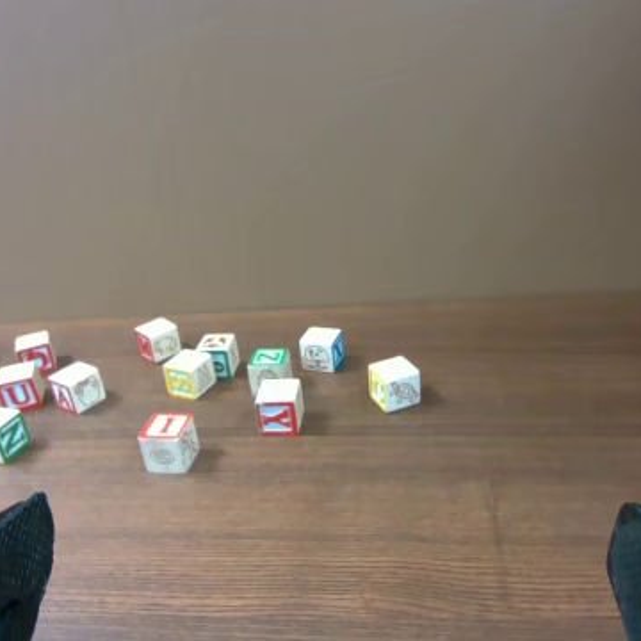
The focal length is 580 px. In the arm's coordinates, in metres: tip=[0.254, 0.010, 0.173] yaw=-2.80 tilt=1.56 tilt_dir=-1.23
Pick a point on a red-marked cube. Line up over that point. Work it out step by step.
Red-marked cube: at (168, 442)
Going straight down, the gripper lands: below the image
Offset right in the image ≈ -0.123 m
Offset up in the image ≈ 0.245 m
Image right, in the arm's axes = (cos(yaw), sin(yaw)) = (cos(-2.80), sin(-2.80)) = (-0.942, -0.335)
Image up, in the arm's axes = (-sin(yaw), cos(yaw)) = (0.335, -0.942)
Move = offset right * image right + offset up * image up = -0.123 * (-0.942, -0.335) + 0.245 * (0.335, -0.942) = (0.198, -0.190) m
New position = tip + move = (0.254, 0.010) + (0.198, -0.190) = (0.452, -0.180) m
Length of the move = sqrt(0.198^2 + (-0.190)^2) = 0.274 m
Lined up to begin with (within 0.02 m)? 0.274 >= 0.02, so no
